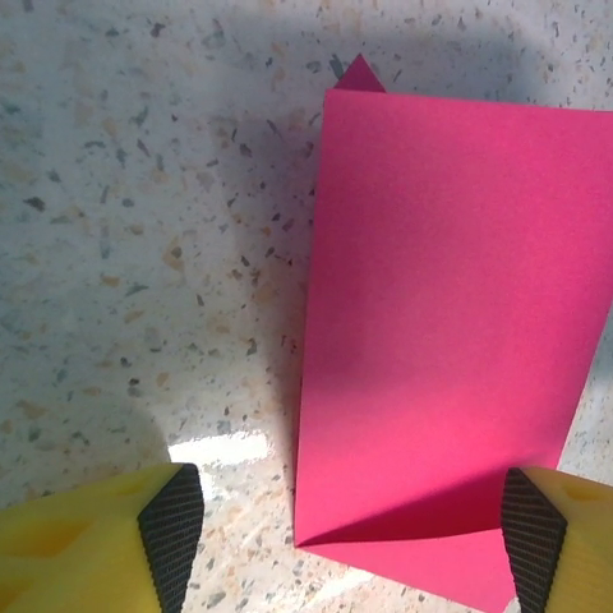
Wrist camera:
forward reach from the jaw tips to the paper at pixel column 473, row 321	1.4 inches
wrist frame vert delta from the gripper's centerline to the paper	Up by 0.7 inches
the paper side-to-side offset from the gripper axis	Right by 1.1 inches
